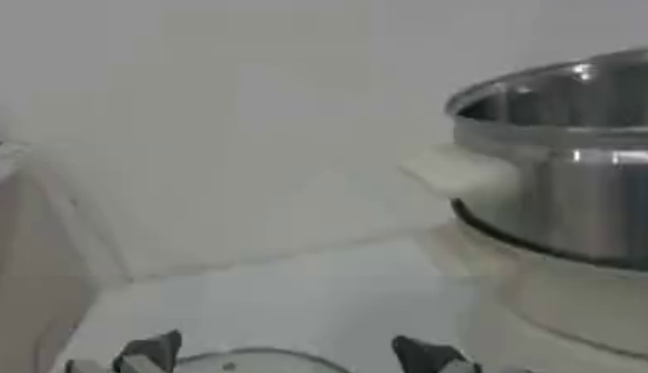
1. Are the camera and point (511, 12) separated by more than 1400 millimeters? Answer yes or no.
No
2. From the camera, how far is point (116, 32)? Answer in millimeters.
682 millimeters
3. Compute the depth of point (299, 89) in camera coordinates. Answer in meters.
0.707 meters
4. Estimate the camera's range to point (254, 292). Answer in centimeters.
66.2 centimeters
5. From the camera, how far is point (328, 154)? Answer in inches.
28.6 inches
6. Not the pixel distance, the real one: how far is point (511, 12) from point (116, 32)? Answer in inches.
19.4 inches
